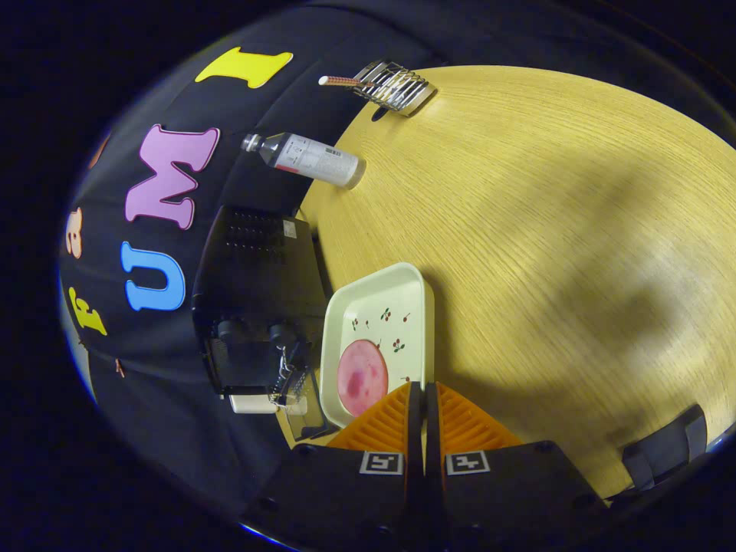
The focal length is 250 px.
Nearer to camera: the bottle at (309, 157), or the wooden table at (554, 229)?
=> wooden table
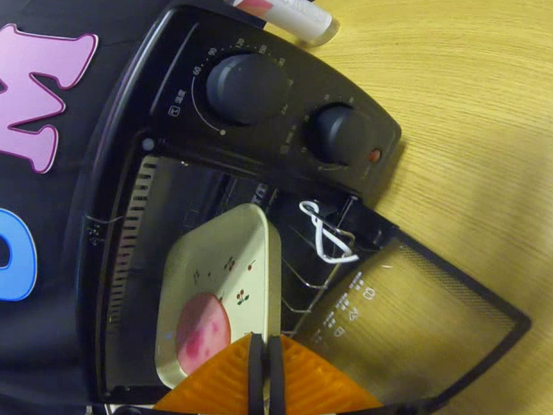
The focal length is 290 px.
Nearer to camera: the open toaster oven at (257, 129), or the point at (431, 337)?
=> open toaster oven at (257, 129)
